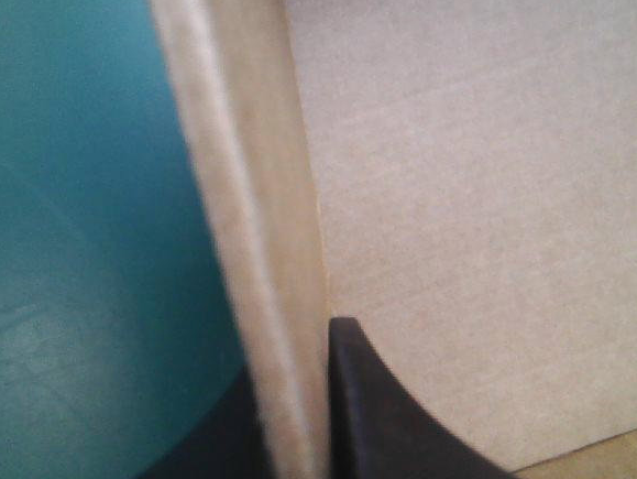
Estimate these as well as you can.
Tell me the distance from the viewpoint to point 12,61. 0.171 m.
Looking at this photo, what's the depth of point 84,324? 0.182 m.
From where this photo was taken, how far away is point 41,20? 0.169 m.
Can you estimate how far point 84,324 is from point 136,239? 0.033 m.
Need depth of point 136,239 from the camera. 0.180 m.
Point 47,276 is how far from the camera? 0.181 m.
Find the distance between point 118,31 and the camera. 0.172 m.
